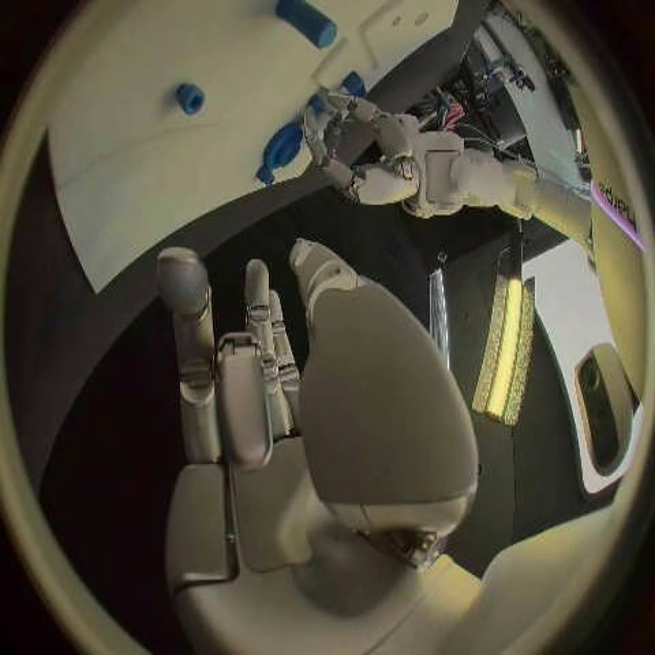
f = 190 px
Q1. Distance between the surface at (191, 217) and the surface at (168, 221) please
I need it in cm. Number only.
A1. 3.5

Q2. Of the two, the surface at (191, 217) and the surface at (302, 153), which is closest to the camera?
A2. surface at (191, 217)

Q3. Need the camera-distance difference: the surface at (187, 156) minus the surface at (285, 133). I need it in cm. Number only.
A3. -7.3

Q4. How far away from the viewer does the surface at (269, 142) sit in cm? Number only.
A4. 17.1

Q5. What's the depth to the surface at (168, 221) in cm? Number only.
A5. 13.4

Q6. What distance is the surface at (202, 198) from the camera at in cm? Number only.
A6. 15.7

